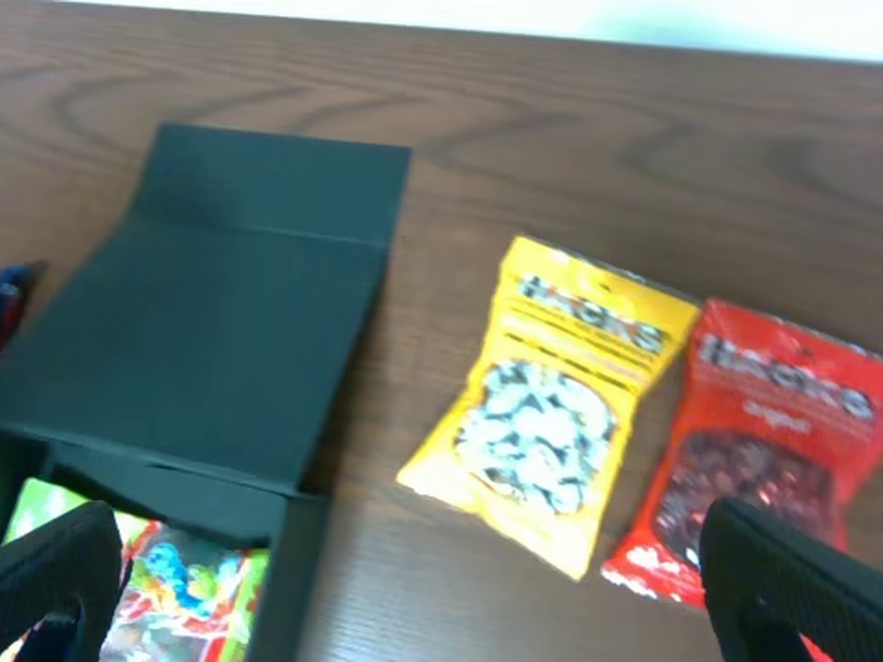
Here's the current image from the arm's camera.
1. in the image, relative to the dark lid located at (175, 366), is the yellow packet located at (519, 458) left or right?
right
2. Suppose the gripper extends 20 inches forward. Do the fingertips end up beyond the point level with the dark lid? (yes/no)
yes
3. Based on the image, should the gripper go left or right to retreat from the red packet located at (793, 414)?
left
